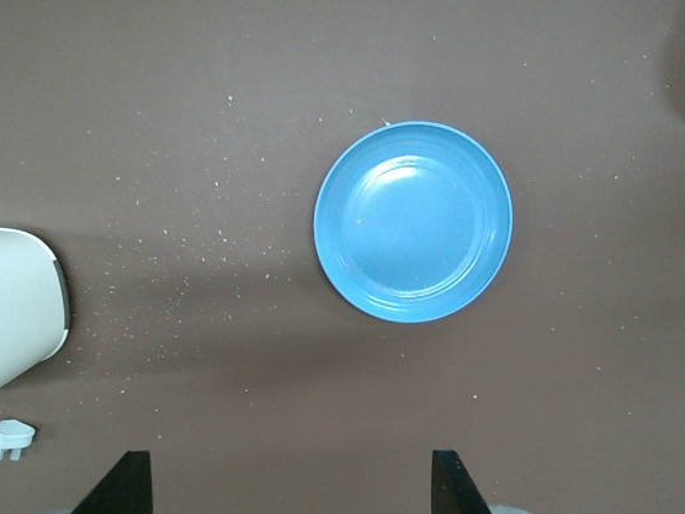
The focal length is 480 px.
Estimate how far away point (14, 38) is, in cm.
43.5
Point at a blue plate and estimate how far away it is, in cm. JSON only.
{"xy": [413, 217], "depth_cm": 48.8}
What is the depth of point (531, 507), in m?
0.575
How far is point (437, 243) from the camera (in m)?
0.494
